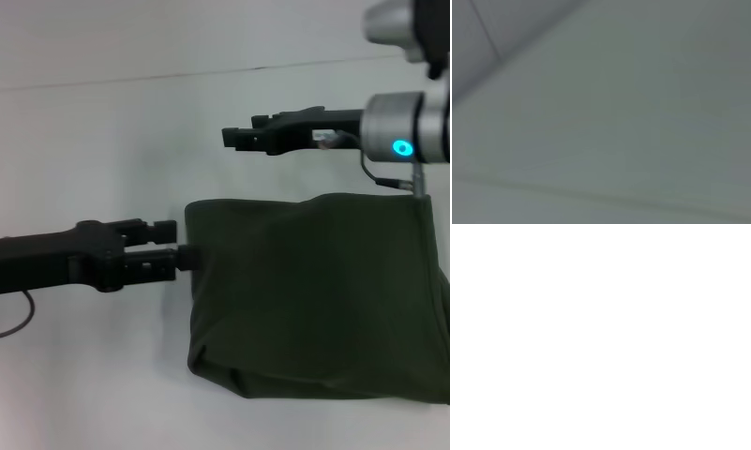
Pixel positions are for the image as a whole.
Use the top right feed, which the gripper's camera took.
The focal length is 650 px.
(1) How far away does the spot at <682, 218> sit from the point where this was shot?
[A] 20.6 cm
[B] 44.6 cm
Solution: B
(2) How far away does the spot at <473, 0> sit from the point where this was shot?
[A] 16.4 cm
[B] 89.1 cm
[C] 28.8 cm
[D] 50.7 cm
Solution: B
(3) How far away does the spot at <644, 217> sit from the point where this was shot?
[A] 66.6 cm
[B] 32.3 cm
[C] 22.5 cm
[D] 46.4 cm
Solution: D
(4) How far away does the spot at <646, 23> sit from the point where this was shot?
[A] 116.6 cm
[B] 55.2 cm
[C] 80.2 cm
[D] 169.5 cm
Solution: C
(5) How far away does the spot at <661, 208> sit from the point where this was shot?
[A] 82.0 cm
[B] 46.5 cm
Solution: B
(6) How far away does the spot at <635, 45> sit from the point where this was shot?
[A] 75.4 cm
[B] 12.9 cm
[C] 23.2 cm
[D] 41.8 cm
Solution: A
